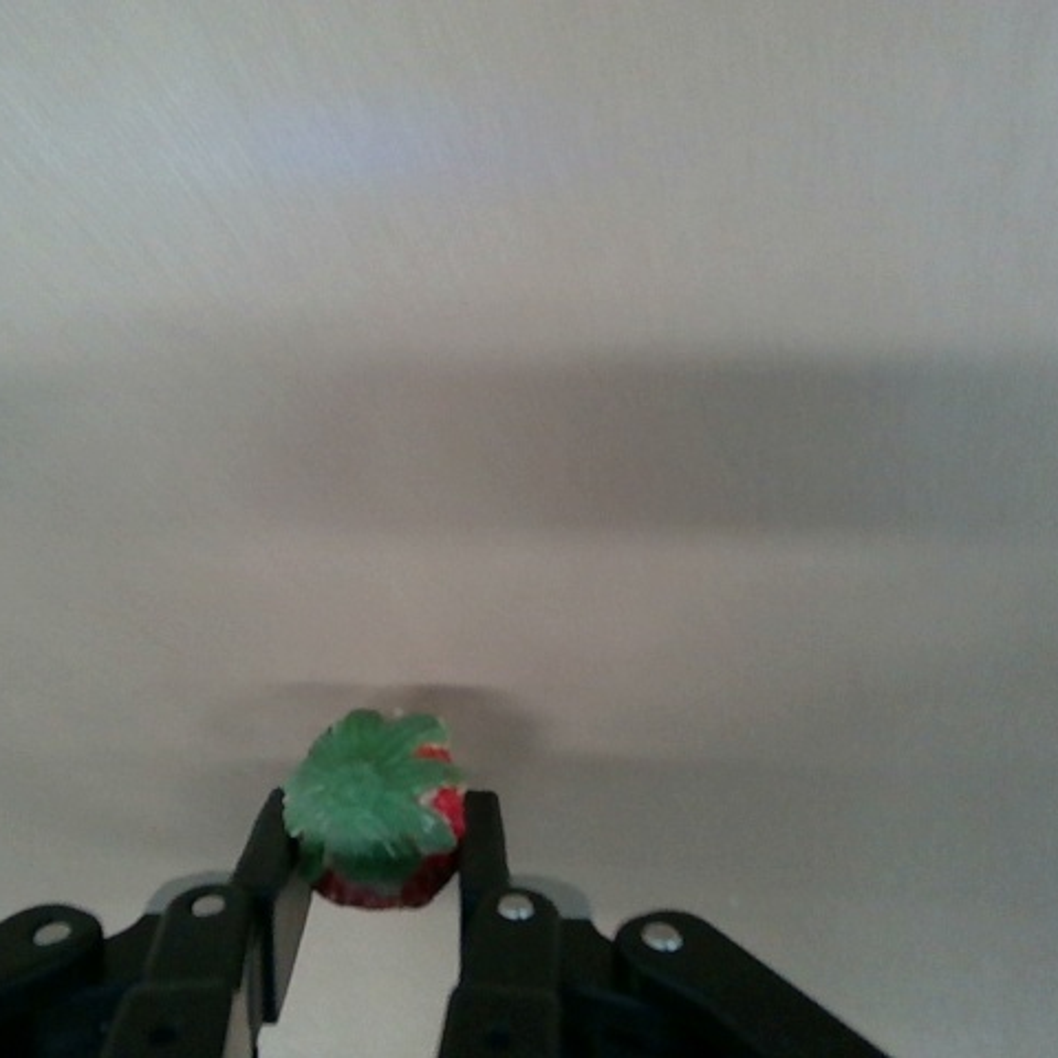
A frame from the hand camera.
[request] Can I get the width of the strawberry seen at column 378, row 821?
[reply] 1.2 inches
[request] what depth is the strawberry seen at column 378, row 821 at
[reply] 5.2 inches
